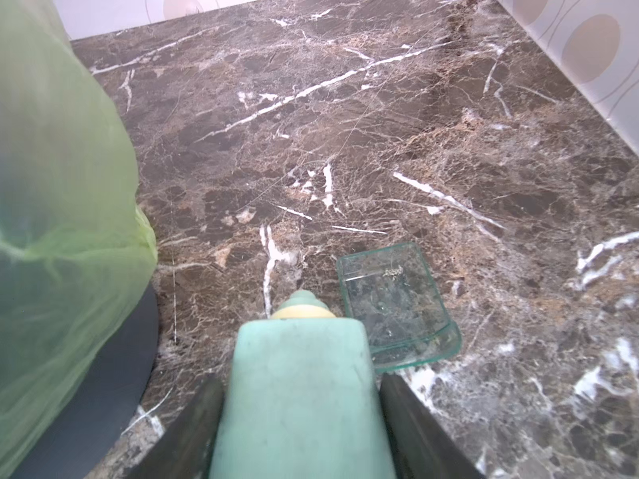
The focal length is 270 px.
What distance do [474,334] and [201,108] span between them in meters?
0.30

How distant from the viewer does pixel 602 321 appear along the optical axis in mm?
172

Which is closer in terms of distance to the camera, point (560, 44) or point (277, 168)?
point (277, 168)

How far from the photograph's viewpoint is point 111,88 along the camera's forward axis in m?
0.29

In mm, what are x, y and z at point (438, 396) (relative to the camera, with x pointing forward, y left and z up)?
(158, -67, -84)

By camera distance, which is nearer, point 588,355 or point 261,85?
point 588,355

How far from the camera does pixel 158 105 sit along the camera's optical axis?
27.6 centimetres

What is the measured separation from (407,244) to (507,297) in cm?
6.7

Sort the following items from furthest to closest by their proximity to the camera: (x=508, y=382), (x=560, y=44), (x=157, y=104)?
(x=560, y=44), (x=157, y=104), (x=508, y=382)

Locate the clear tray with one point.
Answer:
[395,307]

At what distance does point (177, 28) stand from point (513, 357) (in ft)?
1.55

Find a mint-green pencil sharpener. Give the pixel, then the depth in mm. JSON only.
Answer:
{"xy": [295, 394], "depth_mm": 74}

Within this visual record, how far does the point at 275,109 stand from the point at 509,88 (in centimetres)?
21.9

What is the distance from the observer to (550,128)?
0.23 meters

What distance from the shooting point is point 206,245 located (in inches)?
8.04

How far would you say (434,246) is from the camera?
7.71 inches

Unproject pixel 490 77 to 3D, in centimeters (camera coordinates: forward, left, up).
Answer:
(26.4, -16.1, 14.4)

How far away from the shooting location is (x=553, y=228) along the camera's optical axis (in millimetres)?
198

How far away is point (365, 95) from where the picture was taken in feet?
0.86
